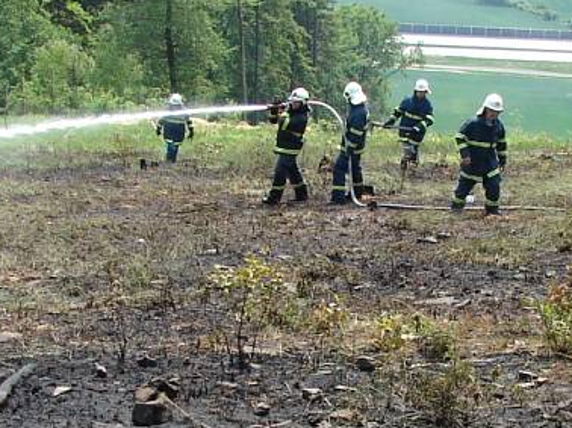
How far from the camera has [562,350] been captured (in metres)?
9.96

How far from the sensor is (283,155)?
16.6 m

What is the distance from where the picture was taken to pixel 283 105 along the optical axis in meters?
16.9

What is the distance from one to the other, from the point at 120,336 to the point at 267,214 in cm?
622

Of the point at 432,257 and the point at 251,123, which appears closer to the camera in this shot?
the point at 432,257

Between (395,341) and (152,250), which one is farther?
(152,250)

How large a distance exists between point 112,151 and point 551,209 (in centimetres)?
993

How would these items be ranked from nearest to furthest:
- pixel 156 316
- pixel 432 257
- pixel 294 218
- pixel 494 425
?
pixel 494 425 → pixel 156 316 → pixel 432 257 → pixel 294 218

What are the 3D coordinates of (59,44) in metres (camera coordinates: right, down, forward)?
(-8.05, -6.02, 39.20)

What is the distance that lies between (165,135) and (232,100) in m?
34.5

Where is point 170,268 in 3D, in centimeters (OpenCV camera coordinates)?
(-134, 63, 1301)

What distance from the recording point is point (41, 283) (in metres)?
12.5

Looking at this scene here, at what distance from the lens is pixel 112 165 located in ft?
70.2

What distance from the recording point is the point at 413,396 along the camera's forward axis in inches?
347

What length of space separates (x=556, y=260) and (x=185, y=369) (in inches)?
219

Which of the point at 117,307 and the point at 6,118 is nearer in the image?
the point at 117,307

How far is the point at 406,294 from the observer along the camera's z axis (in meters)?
12.1

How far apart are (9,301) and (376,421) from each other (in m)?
4.79

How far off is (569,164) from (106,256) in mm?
11644

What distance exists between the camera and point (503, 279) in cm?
1260

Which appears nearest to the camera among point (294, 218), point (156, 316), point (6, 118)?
point (156, 316)

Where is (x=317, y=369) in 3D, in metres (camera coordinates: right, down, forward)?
(0.25, 1.31, 9.59)

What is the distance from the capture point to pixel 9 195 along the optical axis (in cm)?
1846
